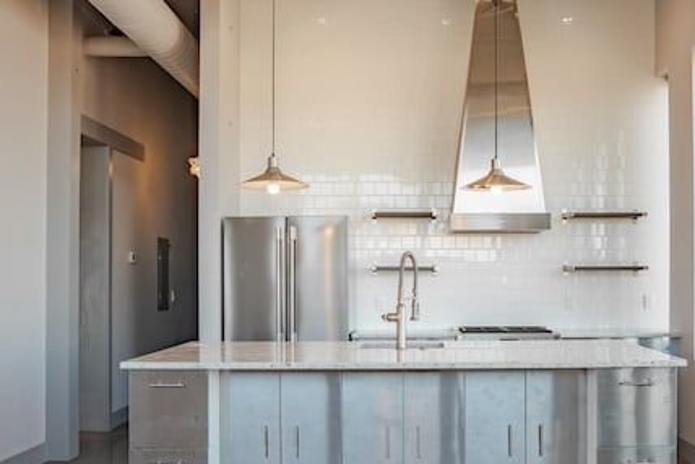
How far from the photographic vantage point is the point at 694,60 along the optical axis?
5.32 m

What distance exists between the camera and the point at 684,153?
17.6ft

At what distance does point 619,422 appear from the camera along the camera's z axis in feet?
11.5

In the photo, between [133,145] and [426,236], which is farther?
[133,145]

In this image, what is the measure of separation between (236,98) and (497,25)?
2.18m

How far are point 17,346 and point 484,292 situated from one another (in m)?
3.51

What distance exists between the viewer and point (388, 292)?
6.29 meters

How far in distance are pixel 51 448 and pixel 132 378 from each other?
2.41 m

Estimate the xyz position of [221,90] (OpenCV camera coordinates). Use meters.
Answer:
(-0.94, -1.07, 5.92)

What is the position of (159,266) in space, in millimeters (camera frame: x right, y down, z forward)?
(-1955, 373, 8166)

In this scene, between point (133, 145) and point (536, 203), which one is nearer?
point (536, 203)

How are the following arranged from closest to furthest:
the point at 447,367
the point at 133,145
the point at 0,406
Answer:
the point at 447,367 → the point at 0,406 → the point at 133,145

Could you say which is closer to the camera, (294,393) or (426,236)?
(294,393)

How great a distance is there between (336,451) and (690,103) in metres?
3.59

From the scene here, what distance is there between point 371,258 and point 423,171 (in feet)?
2.79

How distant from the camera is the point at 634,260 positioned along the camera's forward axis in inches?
242

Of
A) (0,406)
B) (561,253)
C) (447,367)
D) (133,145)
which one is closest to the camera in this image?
(447,367)

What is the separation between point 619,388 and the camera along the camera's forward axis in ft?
11.6

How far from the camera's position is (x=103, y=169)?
268 inches

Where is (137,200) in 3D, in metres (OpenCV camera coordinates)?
(-2.02, -0.30, 7.57)

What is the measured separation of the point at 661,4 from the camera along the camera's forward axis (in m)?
6.09

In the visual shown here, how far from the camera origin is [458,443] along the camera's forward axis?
3.68 meters

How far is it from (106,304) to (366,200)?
2.48m
